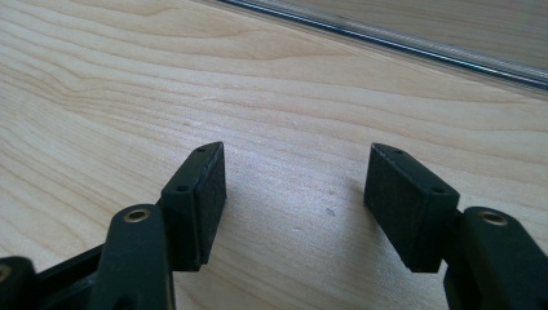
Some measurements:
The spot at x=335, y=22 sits 158 millimeters from the camera.
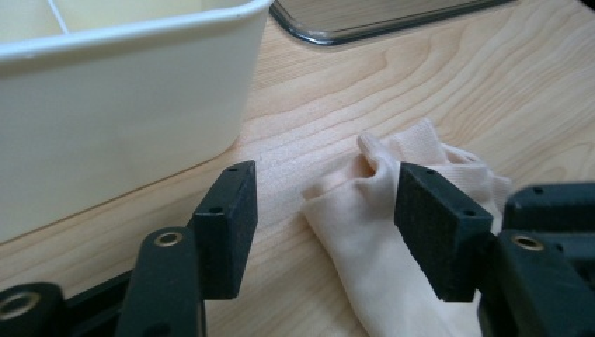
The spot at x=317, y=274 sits 127 millimeters from the camera.
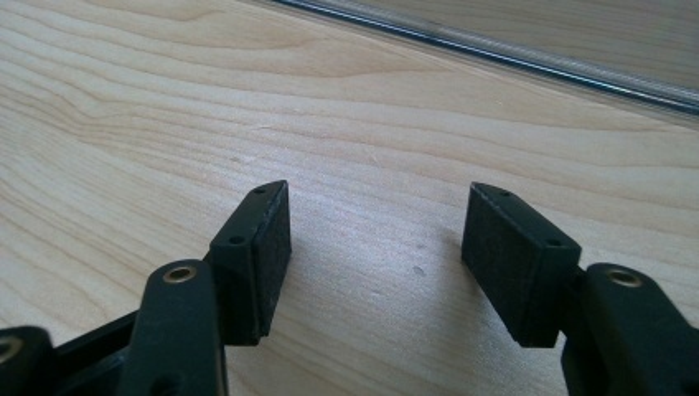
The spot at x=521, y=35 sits 155 millimeters from the camera.
